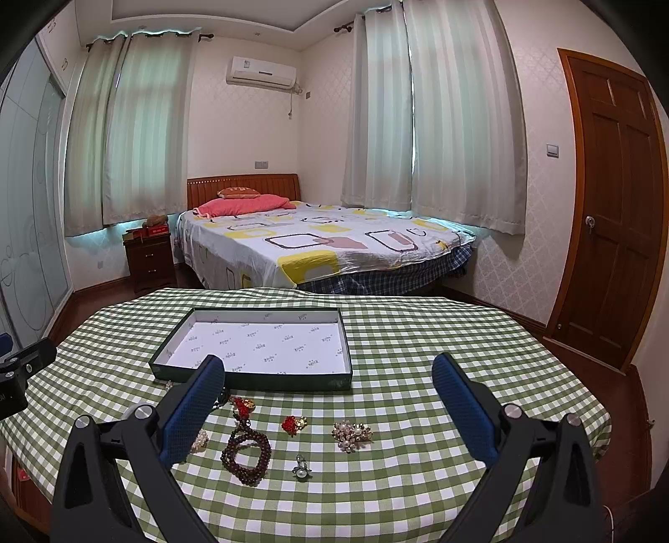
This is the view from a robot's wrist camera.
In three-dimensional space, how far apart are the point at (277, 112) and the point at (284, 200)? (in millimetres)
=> approx. 1282 millimetres
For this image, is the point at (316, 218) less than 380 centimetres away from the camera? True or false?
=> true
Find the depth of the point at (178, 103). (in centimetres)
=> approx. 170.7 centimetres
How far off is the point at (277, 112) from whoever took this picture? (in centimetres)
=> approx. 254.3 centimetres
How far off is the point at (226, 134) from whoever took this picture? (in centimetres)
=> approx. 229.6 centimetres
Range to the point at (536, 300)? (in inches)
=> approx. 49.6 inches
